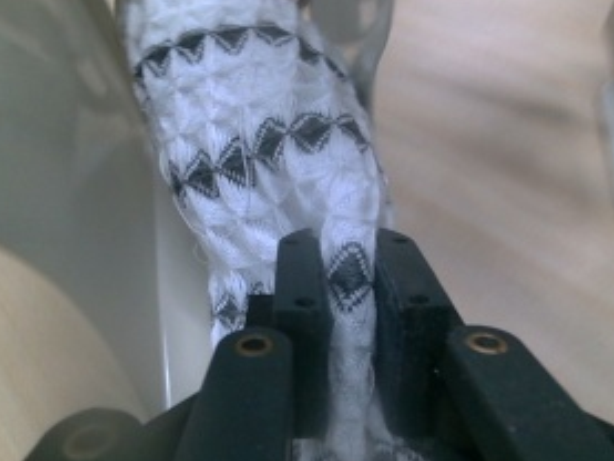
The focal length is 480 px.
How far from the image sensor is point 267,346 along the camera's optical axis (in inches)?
2.76

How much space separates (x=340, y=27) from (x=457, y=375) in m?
0.149

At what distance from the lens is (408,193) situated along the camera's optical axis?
17.6 centimetres

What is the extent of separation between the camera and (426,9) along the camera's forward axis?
0.770 ft

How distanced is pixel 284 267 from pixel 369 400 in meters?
0.029

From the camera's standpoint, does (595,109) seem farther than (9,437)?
Yes

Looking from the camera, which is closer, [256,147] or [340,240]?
[340,240]

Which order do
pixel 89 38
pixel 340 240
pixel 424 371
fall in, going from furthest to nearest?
1. pixel 89 38
2. pixel 340 240
3. pixel 424 371

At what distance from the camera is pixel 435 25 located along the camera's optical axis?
228mm

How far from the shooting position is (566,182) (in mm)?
170

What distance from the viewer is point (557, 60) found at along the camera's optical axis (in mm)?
203

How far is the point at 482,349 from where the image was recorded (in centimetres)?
7.0

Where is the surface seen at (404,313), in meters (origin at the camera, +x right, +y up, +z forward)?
(0.016, -0.013, 0.077)

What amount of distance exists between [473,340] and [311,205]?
0.175 feet

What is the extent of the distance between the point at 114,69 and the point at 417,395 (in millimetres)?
164

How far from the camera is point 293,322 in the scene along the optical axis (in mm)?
77

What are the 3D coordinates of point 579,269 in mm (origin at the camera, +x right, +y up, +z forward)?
(86, -12, 152)

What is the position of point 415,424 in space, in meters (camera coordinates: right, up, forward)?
(0.018, -0.033, 0.080)

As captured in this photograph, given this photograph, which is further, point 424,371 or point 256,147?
point 256,147

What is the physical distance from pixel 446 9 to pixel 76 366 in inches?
8.70

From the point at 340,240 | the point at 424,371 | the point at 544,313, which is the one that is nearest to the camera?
the point at 424,371

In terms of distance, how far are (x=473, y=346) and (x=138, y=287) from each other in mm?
124

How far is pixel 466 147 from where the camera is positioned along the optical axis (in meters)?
0.185
